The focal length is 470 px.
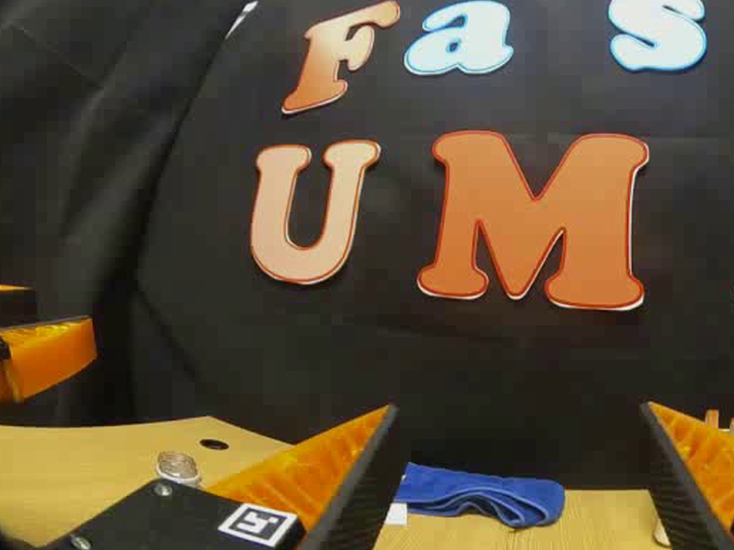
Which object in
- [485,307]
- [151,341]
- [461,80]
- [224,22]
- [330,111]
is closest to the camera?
[485,307]

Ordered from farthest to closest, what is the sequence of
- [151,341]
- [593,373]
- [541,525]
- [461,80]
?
[151,341] > [461,80] > [593,373] > [541,525]

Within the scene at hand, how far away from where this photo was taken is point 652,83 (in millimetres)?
605

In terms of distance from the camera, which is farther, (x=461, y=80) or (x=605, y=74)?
(x=461, y=80)

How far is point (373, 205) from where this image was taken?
82.4 centimetres

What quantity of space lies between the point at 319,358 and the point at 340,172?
0.399 m

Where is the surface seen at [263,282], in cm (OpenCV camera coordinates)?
(-21.2, 2.1, 90.8)

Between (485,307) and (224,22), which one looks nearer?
(485,307)

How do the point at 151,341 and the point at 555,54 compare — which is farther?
the point at 151,341

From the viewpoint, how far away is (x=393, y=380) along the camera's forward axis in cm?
77.5

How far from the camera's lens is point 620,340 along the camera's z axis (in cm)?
59.8

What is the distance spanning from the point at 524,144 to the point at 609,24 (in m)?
0.356

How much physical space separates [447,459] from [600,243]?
1.612 ft

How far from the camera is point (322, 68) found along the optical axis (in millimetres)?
975

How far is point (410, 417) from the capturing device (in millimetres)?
758

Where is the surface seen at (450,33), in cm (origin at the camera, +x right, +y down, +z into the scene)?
(14.6, -58.2, 83.5)

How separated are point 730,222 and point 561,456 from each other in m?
0.508

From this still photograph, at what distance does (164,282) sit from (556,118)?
97.5 cm

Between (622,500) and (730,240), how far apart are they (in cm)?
51.2

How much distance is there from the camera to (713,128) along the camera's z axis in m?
0.536

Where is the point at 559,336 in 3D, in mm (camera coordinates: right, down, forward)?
(287, 113, 647)

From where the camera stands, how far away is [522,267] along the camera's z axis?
2.246ft

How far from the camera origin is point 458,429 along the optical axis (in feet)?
2.357
